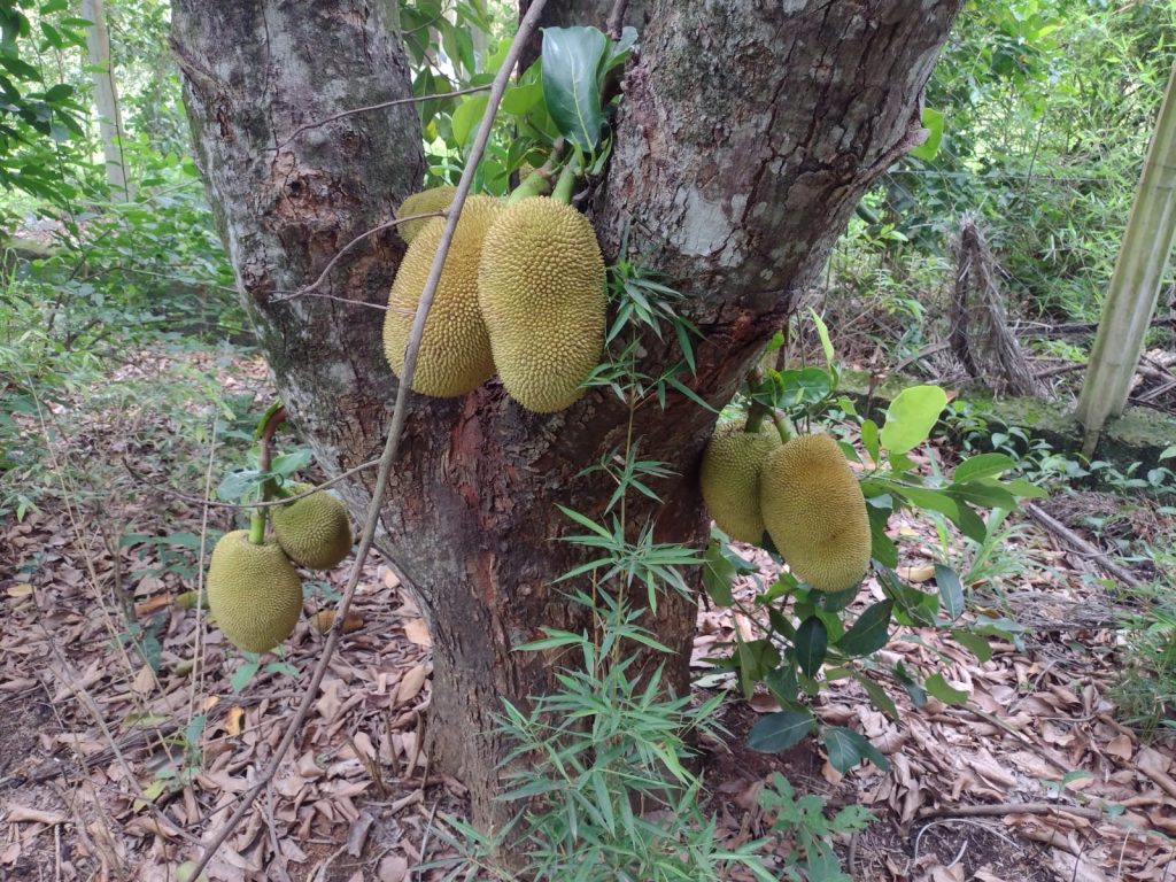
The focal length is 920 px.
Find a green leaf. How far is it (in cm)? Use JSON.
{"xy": [574, 83], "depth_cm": 118.7}
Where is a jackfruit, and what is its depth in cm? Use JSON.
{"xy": [543, 302], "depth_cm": 116.4}
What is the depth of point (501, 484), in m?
1.508
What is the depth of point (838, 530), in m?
1.531
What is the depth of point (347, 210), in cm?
140.7
